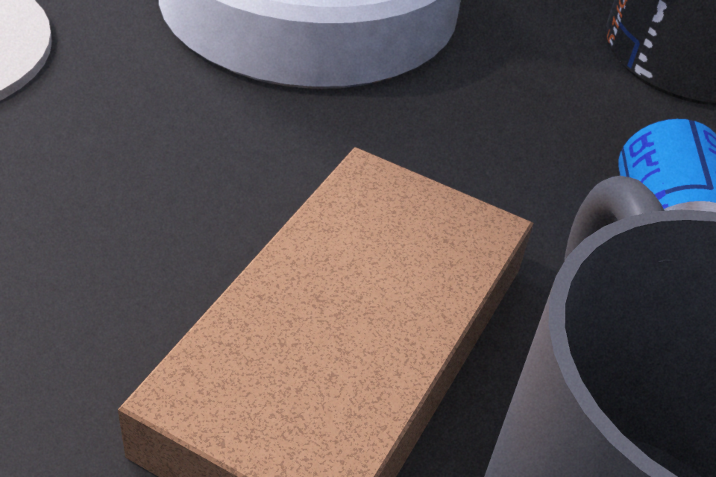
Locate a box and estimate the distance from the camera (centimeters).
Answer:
[332, 335], 24.0 centimeters

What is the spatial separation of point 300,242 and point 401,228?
0.03 metres

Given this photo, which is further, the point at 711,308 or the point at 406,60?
the point at 406,60

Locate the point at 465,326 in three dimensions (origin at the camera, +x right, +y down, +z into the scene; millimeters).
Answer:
(28, 23, 246)

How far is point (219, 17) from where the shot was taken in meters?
0.33

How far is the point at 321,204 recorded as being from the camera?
274 mm

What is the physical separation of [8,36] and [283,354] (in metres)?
0.19

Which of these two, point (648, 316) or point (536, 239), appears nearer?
point (648, 316)

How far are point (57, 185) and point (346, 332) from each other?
0.389 feet

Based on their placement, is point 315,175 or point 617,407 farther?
point 315,175

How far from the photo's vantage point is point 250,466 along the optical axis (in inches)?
8.34

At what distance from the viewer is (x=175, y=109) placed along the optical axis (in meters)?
0.33

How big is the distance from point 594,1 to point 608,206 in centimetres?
22.0

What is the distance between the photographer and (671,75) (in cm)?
35.8

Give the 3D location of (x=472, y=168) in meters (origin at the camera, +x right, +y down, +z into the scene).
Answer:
(0.040, -0.024, 0.326)

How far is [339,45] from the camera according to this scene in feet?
1.09

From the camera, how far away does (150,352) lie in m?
0.26

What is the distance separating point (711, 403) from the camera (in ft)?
0.75
